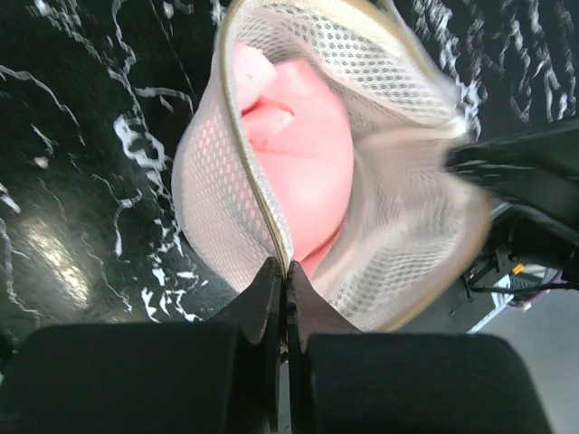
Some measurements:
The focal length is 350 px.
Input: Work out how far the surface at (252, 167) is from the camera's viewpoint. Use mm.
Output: approx. 129 mm
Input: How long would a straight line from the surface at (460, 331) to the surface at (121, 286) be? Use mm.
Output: approx. 369 mm
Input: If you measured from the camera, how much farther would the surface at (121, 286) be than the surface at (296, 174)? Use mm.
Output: approx. 58 mm
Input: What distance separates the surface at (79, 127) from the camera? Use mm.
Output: approx. 236 mm
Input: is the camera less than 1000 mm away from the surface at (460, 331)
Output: yes
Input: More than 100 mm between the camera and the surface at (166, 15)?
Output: yes
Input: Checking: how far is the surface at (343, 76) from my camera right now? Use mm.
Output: approx. 186 mm
